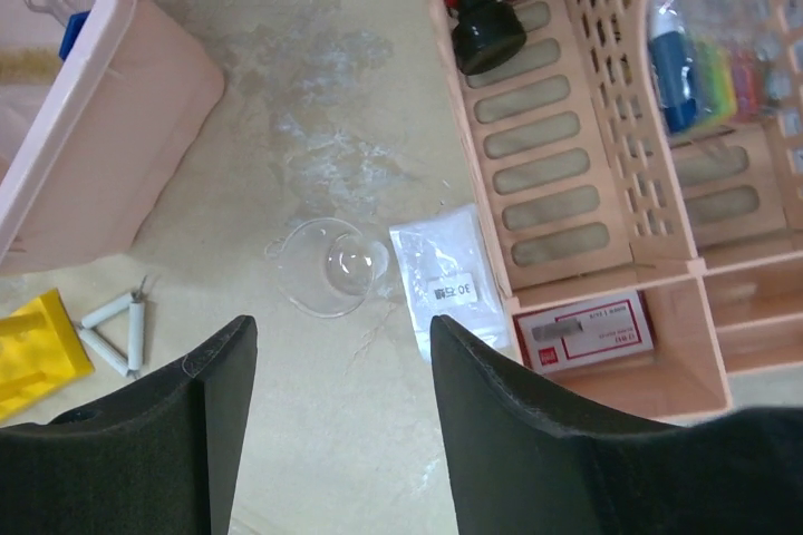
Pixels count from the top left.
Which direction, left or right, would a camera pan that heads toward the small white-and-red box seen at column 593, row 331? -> right
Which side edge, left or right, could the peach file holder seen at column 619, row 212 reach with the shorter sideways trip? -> right
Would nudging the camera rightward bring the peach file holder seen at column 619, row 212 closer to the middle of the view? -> yes
